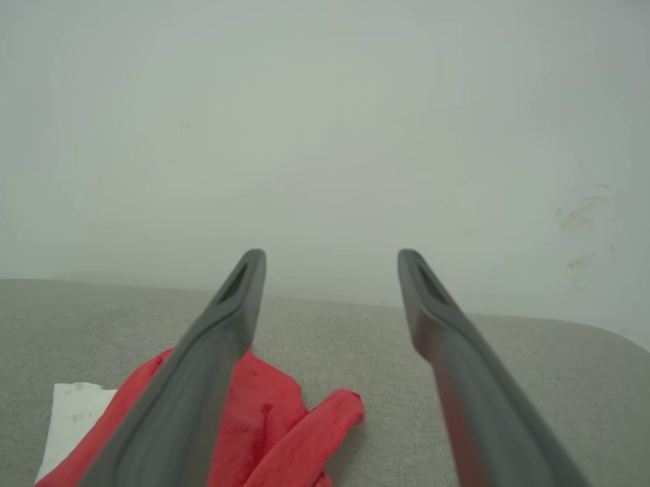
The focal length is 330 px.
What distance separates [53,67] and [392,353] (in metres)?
0.83

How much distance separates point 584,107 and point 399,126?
30.1 cm

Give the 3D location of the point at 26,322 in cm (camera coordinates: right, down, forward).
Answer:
(-39.5, 10.5, 42.3)

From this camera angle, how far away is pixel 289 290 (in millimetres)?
710

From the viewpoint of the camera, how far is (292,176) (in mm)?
631

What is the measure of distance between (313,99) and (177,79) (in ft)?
0.87

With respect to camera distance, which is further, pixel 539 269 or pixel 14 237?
pixel 14 237

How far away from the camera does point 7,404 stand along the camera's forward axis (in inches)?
11.38

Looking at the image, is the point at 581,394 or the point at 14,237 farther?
the point at 14,237

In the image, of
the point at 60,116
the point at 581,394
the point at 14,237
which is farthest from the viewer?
the point at 14,237

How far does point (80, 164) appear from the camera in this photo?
0.70 m

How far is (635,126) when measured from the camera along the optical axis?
51.3cm

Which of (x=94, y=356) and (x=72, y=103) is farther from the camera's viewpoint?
(x=72, y=103)

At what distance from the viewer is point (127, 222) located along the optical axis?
72.3 centimetres

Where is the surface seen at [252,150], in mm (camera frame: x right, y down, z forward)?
(-138, -179, 629)

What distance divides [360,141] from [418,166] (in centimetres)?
11.4

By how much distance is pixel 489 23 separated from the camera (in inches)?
19.84

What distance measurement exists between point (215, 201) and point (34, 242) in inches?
20.00

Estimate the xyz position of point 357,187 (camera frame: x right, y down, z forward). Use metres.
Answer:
(0.060, -0.107, 0.618)

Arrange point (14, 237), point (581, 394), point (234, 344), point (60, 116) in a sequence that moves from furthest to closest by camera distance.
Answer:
point (14, 237)
point (60, 116)
point (581, 394)
point (234, 344)

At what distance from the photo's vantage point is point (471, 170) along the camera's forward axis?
1.893ft

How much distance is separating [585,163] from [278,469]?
2.122 ft

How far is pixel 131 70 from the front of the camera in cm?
61.6
